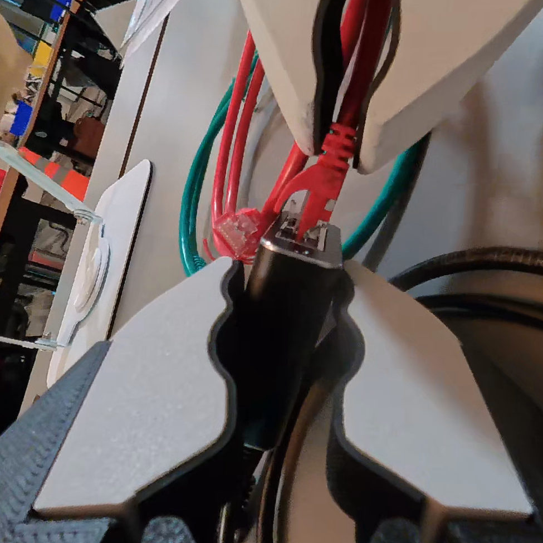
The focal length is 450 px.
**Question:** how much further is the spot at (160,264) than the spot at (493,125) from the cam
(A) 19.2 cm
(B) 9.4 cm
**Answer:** (A)

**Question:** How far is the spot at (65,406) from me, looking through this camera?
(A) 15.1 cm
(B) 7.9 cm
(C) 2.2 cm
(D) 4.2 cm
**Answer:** (B)

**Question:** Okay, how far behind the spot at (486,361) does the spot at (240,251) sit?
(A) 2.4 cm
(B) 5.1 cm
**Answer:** (B)

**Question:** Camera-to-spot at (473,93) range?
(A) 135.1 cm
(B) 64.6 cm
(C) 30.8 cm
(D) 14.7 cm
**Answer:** (D)

